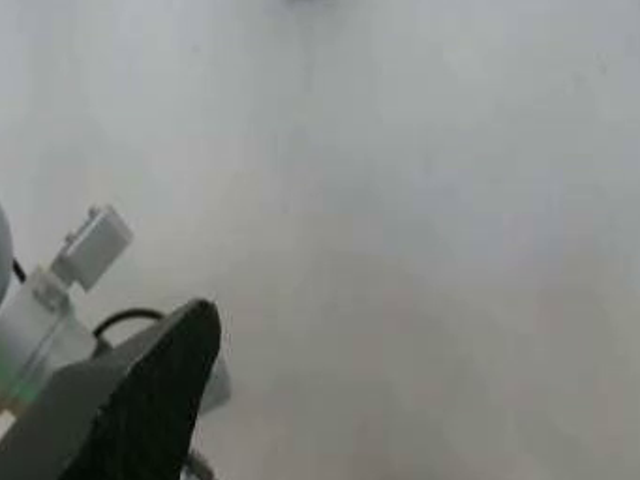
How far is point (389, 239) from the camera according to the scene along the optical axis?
1.880 feet

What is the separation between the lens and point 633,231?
0.483 m

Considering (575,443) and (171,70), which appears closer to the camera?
(575,443)

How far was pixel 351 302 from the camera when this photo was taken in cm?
59.9

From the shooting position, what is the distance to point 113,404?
8.9 centimetres

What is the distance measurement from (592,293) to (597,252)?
28 millimetres

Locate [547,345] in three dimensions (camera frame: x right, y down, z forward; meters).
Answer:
(0.206, 0.071, 0.527)

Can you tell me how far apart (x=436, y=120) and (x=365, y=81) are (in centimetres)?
7.0

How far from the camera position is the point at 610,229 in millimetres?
490

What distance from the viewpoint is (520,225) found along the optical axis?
521 mm

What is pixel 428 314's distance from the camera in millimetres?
569

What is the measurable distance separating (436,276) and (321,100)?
0.529 ft

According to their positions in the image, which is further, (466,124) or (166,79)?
(166,79)

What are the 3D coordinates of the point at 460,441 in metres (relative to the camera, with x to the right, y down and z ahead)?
(0.138, 0.148, 0.576)

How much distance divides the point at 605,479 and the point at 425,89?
315mm

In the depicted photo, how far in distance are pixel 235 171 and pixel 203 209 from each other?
5.0 cm

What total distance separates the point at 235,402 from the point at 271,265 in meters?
0.128

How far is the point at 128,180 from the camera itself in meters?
0.681

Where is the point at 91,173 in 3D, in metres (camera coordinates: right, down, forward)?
(-0.241, -0.052, 0.699)

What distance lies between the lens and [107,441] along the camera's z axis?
8.7cm

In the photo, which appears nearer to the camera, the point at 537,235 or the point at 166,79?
the point at 537,235
